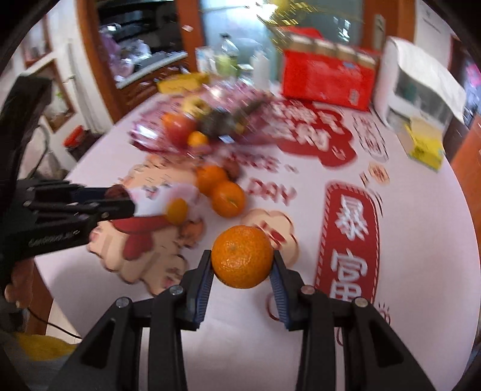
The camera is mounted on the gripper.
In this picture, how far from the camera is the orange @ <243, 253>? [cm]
Approximately 10.0 cm.
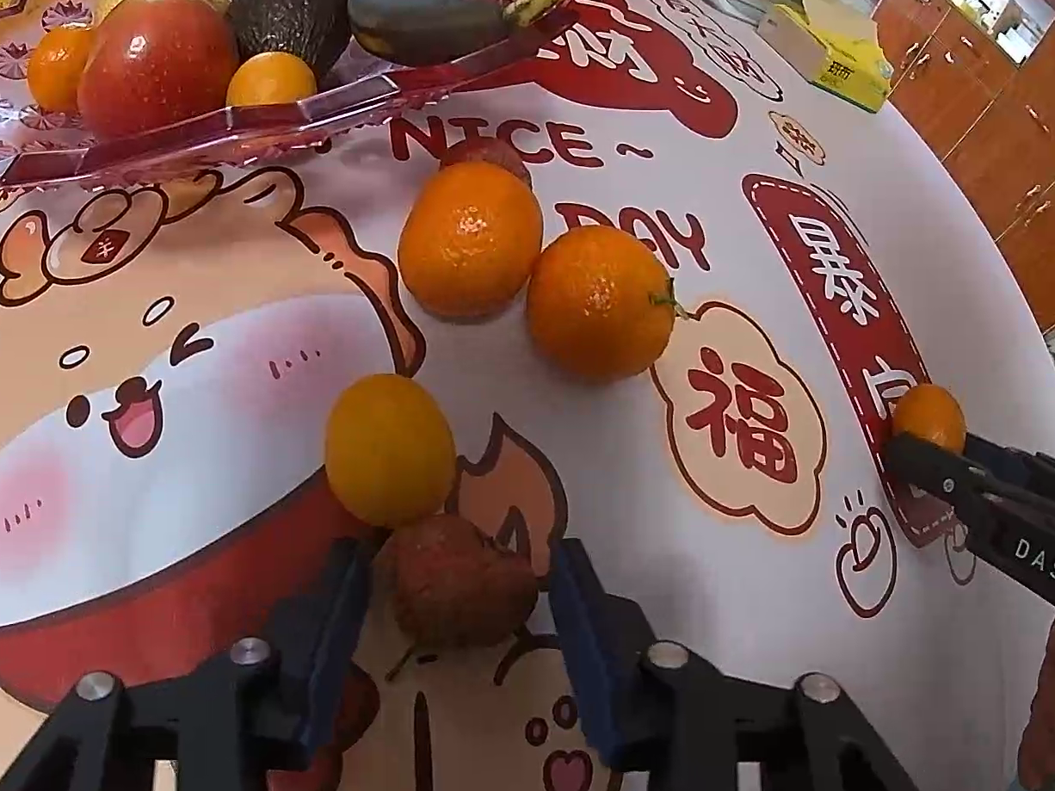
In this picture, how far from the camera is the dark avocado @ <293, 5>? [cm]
Approximately 15.3 cm.
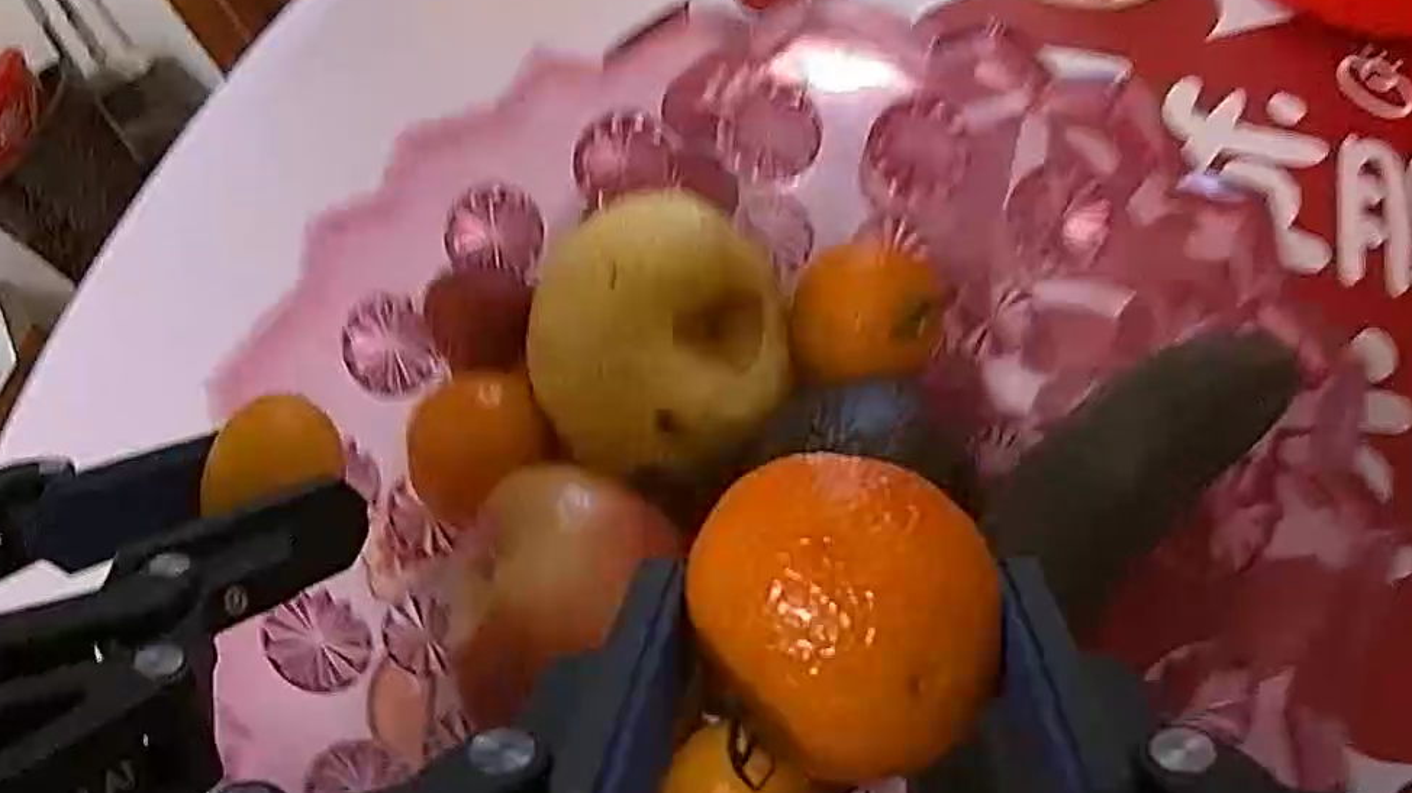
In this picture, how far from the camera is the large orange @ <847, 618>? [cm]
Approximately 9.8 cm.
